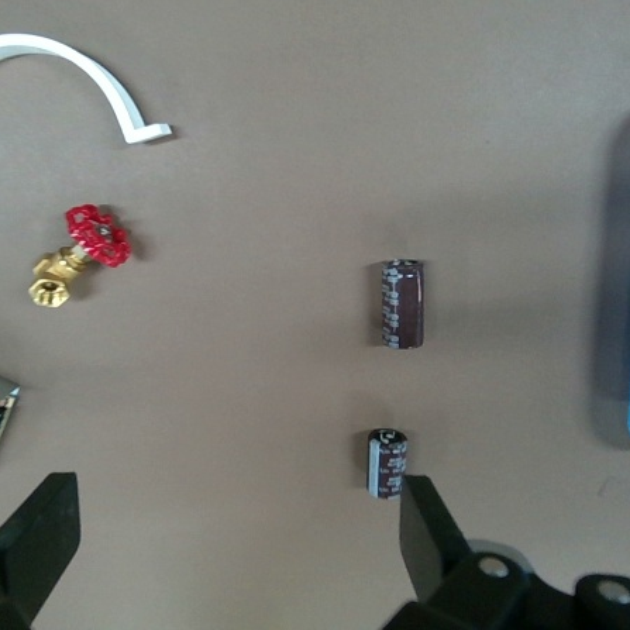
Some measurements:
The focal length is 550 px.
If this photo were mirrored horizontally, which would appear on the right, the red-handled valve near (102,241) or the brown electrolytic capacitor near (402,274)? The red-handled valve
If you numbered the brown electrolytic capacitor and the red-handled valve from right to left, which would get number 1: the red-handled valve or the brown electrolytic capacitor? The brown electrolytic capacitor
